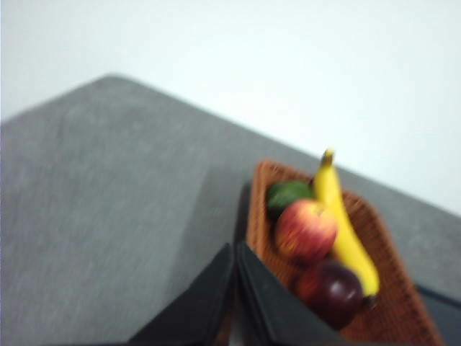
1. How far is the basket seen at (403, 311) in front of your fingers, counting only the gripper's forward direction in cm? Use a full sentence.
Projected onto the approach axis, the distance from the fingertips to the basket seen at (403, 311) comes to 16.2 cm.
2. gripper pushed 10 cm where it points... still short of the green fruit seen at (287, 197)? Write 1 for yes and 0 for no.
1
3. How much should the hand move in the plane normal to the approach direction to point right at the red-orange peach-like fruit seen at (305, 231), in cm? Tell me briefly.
It's 7.5 cm right and 11.5 cm down.
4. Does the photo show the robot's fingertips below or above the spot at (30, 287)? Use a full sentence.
In the photo, the robot's fingertips are above the spot at (30, 287).
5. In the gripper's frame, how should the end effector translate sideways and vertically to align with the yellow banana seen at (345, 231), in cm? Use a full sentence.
It's 13.7 cm right and 14.2 cm down in the gripper's frame.
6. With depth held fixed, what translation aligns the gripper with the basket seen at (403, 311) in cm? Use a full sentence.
The end effector points straight at the basket seen at (403, 311) after shifting 17.1 cm right and 18.0 cm down.
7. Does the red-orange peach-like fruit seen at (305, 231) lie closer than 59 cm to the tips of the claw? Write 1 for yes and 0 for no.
1
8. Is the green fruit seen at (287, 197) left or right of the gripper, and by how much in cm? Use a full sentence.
To line the gripper up with the green fruit seen at (287, 197), it needs to move 6.6 cm right.
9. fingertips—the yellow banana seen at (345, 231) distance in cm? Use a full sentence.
The straight-line distance between the gripper tips and the yellow banana seen at (345, 231) is 32.4 cm.
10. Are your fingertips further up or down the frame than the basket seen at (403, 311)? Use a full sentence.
In the frame, the fingertips appear further up.
